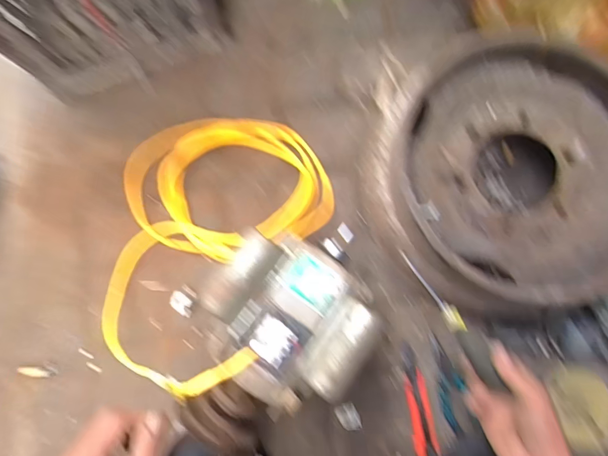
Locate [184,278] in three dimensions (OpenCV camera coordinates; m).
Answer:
(-0.208, 0.089, 0.626)

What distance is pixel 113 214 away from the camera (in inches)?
24.85

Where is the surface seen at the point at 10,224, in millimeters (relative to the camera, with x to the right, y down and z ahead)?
(-538, -6, 680)

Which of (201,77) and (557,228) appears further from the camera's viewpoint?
(201,77)

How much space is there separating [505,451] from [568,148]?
17.92 inches

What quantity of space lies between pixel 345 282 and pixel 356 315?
4.5cm

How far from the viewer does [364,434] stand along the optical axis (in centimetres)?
57.7

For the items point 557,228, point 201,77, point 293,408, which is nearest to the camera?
point 293,408

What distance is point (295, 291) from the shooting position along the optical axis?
0.45 meters

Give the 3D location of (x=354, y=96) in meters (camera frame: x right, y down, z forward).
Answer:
(0.096, -0.248, 0.655)

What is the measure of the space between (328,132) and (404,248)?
262mm

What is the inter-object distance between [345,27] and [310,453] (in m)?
0.77

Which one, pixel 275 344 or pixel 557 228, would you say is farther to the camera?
pixel 557 228

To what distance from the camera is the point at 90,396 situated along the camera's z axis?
59.5 centimetres

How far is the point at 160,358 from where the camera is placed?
0.60 metres

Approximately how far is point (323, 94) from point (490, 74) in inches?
11.32

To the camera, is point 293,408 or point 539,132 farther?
point 539,132

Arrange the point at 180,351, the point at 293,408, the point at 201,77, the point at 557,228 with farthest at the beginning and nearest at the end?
the point at 201,77
the point at 180,351
the point at 557,228
the point at 293,408

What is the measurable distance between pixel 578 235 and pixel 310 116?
47.7cm

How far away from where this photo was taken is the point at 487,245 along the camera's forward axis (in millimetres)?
503

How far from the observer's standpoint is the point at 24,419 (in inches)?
24.31

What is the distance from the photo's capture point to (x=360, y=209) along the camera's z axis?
2.008 ft

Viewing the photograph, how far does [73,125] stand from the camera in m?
0.67
